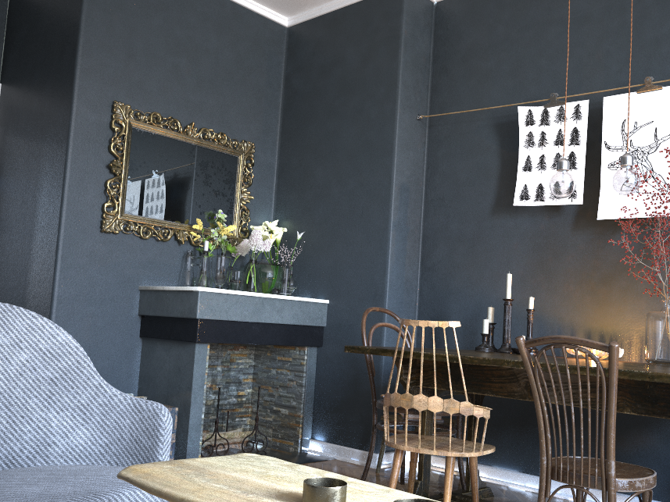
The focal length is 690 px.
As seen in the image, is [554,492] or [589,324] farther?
[589,324]

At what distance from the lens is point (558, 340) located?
6.75 ft

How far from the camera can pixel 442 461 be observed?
4024 millimetres

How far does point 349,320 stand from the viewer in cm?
431

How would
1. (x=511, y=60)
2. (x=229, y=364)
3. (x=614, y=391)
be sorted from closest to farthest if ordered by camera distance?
(x=614, y=391) → (x=511, y=60) → (x=229, y=364)

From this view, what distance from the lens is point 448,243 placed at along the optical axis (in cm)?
422

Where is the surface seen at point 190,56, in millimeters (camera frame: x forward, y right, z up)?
(4500, -922, 1242)

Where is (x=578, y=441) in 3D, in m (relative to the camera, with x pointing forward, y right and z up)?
(3.50, 1.25, -0.98)

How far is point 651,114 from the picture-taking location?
132 inches

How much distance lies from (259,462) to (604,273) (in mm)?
2738

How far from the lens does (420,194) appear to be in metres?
4.39

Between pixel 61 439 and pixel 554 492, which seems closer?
pixel 61 439

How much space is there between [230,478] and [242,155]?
149 inches

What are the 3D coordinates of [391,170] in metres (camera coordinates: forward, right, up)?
(4.22, 0.34, 0.49)

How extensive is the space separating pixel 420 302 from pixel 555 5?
6.23 ft

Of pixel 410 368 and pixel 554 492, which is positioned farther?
pixel 410 368

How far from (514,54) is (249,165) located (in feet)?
6.12

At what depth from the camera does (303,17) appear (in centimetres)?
496

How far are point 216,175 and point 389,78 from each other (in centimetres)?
128

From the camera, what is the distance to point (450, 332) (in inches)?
163

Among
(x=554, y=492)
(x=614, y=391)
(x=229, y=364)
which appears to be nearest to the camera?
(x=614, y=391)

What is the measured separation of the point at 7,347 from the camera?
5.73ft

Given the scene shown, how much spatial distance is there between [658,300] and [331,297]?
1.96m
